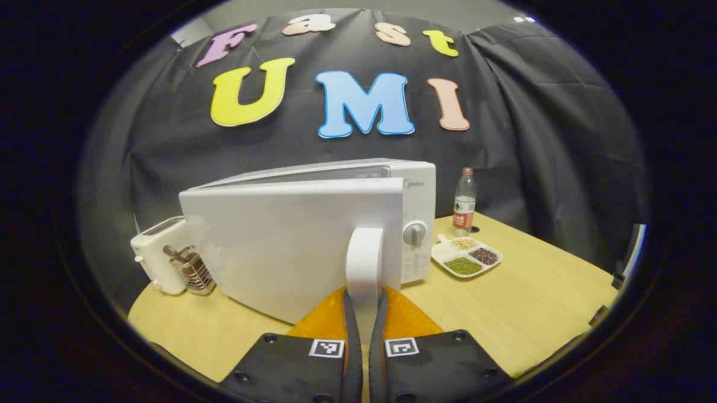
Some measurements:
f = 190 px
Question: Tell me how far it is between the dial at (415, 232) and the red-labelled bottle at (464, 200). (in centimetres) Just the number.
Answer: 30.4

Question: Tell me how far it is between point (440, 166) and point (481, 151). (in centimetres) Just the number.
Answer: 27.5

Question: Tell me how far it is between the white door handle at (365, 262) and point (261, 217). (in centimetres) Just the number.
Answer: 10.9

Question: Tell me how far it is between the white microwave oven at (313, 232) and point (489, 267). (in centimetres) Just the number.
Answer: 42.0

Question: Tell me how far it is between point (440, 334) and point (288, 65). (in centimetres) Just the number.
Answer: 83.6

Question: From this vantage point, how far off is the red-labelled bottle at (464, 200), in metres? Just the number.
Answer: 0.496

